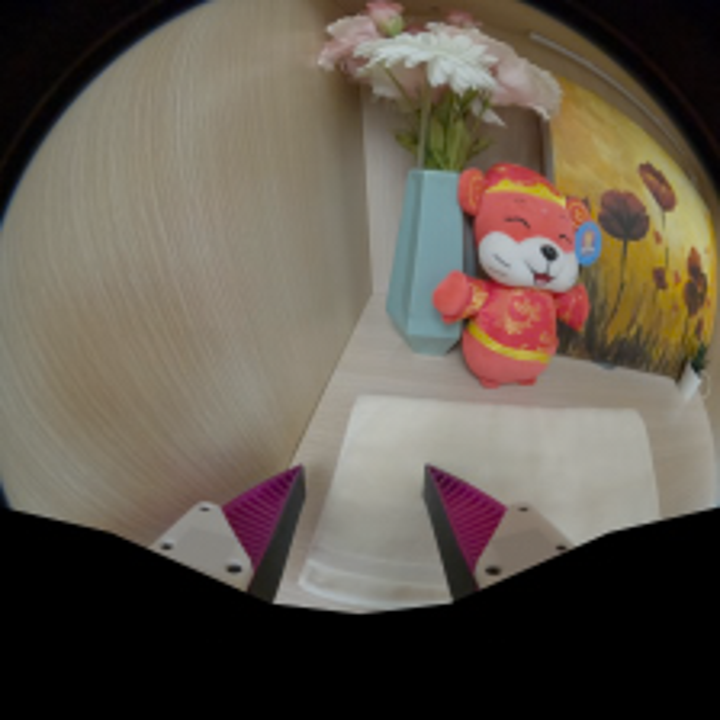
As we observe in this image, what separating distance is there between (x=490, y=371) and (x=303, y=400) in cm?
17.5

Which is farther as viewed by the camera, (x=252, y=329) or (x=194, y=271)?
(x=252, y=329)

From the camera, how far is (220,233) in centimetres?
11.4

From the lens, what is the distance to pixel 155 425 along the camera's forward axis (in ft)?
0.298

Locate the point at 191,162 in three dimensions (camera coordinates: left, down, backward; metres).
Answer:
(0.072, -0.084, -0.079)

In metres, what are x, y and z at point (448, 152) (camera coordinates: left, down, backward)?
(-0.075, -0.176, -0.183)

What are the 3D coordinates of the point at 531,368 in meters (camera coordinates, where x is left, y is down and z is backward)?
(-0.165, 0.009, -0.235)

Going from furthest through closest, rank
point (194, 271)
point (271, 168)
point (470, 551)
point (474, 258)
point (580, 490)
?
point (474, 258)
point (580, 490)
point (271, 168)
point (194, 271)
point (470, 551)

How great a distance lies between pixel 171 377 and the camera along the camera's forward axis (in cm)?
10.0

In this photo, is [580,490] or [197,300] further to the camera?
[580,490]

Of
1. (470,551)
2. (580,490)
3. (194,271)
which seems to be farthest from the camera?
(580,490)

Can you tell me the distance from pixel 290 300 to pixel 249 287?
0.170 ft

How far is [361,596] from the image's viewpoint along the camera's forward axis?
136 mm

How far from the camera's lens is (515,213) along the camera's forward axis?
0.181 meters

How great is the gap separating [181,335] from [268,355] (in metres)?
0.078

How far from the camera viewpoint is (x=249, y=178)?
0.397ft

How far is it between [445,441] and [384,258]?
0.280m

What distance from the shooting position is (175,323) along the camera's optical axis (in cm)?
9.8

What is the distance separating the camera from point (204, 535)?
7.1 cm

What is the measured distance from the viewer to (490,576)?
0.177 ft

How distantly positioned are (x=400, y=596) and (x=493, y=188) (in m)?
0.323

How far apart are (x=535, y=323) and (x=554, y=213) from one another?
0.103 m

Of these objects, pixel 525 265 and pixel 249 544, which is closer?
pixel 249 544
